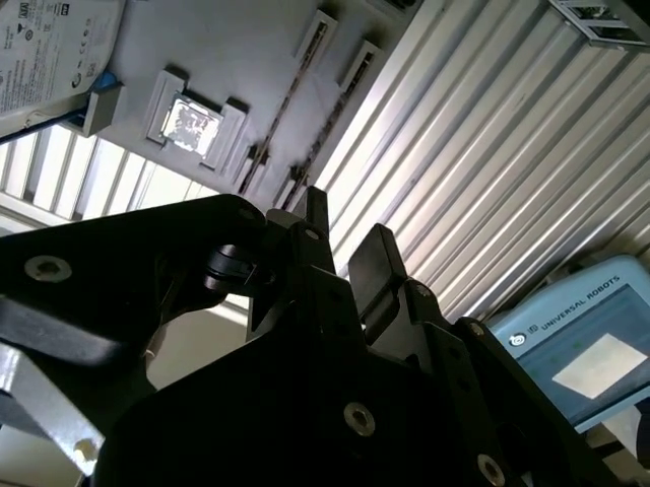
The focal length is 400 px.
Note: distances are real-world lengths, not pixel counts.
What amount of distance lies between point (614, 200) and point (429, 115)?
19.3cm

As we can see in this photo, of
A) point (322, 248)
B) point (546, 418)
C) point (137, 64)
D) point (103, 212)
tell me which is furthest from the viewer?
point (103, 212)

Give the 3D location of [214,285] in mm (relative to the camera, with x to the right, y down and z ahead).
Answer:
(-28, 11, 101)

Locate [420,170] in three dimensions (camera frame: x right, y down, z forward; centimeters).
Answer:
(8.1, -6.0, 33.6)

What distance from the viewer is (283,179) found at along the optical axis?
1.076ft

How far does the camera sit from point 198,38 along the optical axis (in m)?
0.275

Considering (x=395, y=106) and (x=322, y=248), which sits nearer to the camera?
(x=322, y=248)

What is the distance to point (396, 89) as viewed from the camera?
302 mm

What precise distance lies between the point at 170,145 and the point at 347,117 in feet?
0.454

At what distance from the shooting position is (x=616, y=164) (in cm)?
33.8

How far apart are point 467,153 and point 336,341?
293 mm

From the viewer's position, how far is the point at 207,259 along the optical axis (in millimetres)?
100

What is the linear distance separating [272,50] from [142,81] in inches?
3.82

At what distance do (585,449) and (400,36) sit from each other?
10.70 inches

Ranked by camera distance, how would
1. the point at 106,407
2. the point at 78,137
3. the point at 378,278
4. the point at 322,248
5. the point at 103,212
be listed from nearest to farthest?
the point at 106,407, the point at 322,248, the point at 378,278, the point at 78,137, the point at 103,212

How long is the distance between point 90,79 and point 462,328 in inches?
10.85

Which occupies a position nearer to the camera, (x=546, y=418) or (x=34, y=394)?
(x=34, y=394)

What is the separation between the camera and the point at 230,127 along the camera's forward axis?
0.978 feet

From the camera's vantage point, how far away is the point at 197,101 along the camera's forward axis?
0.295m

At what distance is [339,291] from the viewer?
0.303 ft

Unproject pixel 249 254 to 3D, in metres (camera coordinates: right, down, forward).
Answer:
(-0.019, 0.003, 0.105)

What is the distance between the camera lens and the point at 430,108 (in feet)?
1.015

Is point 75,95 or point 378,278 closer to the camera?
point 378,278
